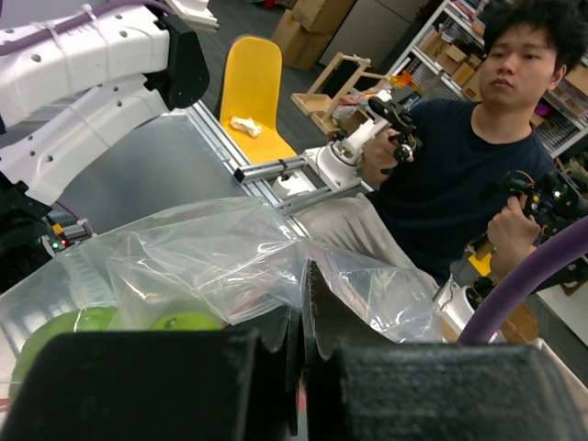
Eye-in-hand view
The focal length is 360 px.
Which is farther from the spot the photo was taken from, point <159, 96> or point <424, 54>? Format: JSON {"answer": "point <424, 54>"}
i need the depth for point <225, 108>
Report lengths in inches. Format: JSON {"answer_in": 63.5}
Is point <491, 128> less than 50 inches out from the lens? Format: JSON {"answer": true}
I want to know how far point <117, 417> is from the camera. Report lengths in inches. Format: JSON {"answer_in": 1.2}
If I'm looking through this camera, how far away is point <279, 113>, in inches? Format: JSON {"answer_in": 123.1}
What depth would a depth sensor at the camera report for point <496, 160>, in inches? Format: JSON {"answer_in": 37.1}
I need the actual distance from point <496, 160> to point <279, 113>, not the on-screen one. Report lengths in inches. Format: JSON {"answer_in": 95.2}
